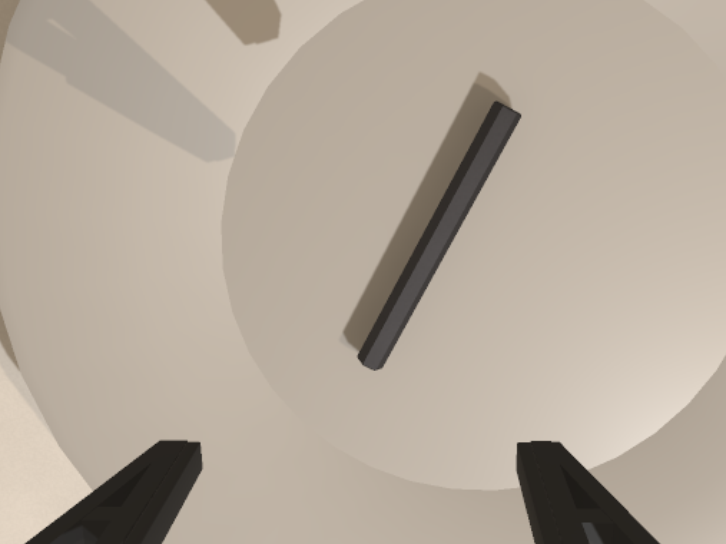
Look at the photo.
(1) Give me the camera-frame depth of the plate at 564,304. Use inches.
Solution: It's 7.0 inches away.
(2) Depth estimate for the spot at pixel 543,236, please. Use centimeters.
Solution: Roughly 17.4 centimeters from the viewpoint.
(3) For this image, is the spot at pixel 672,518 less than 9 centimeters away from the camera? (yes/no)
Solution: no
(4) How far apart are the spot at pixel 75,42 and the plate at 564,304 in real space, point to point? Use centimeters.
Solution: Around 12.4 centimeters.
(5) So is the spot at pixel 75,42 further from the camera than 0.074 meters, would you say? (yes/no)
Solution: yes
